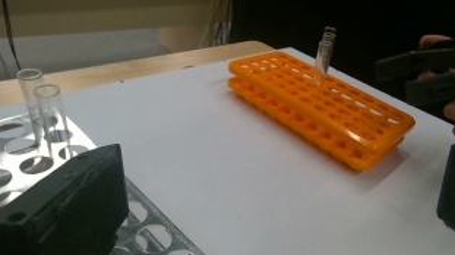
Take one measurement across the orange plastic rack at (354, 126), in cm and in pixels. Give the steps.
Physical span ≈ 24.3 cm
Edges: (231, 63), (392, 147)
Span in the image = √((392 - 231)² + (147 - 63)²) = 182 px
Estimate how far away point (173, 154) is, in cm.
34.7
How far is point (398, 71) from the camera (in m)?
0.373
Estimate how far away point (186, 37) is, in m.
2.036
